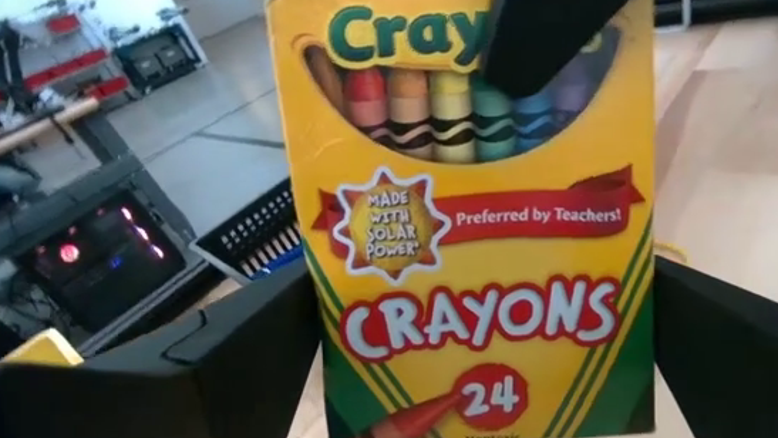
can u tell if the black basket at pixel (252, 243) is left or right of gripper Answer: Left for the black basket at pixel (252, 243).
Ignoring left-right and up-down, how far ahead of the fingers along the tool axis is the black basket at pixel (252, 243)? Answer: About 21.2 centimeters, forward only.
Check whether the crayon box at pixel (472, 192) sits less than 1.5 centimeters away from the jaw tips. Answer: no
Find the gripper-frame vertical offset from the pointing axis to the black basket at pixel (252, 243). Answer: It's 9.5 centimeters down in the gripper's frame.
